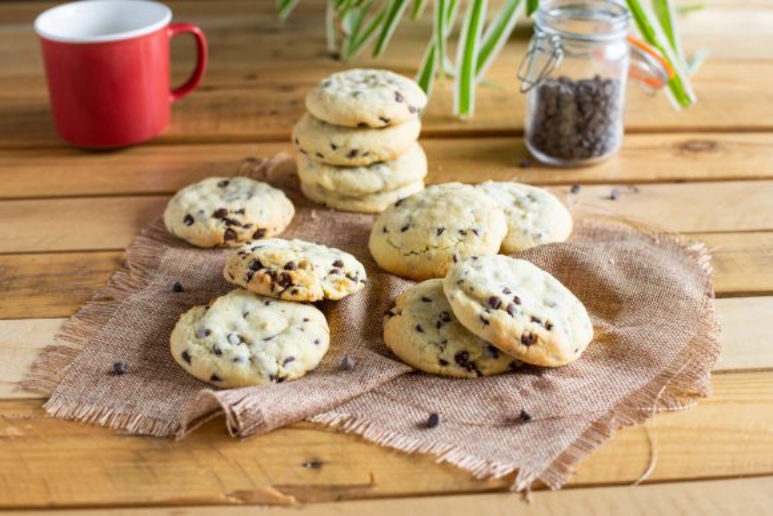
Straight-line distance, the round cookie @ x=249, y=340 to the stack of cookies @ x=361, y=140: 16 centimetres.
From the lens, the round cookie @ x=249, y=340 is about 76 centimetres away.
The camera sees the burlap cloth at a depth of 76 centimetres.
From the viewpoint of this photo, the stack of cookies is 87 centimetres away.
distance from the burlap cloth @ x=387, y=391 to the jar metal clasp @ x=533, y=60 is roughly 29 centimetres
A straight line from the spot at pixel x=391, y=416 to the chocolate chips in jar @ x=576, y=118 would be 29 centimetres long.
